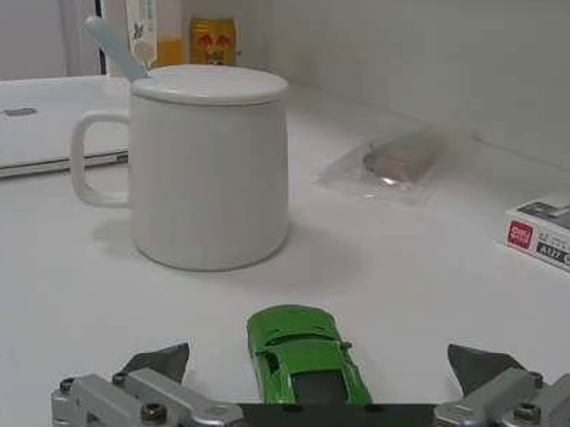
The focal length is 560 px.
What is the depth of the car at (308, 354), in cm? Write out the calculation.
Physical size ≈ 3.9 cm
Edges: (249, 353), (350, 355)
Apparent size = √((350 - 249)² + (355 - 353)²) = 101 px
Depth = focal length · physical size / apparent size = 560 · 3.9 / 101 = 21.6 cm
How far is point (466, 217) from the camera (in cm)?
39.0
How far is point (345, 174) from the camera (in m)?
0.444
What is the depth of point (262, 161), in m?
0.292
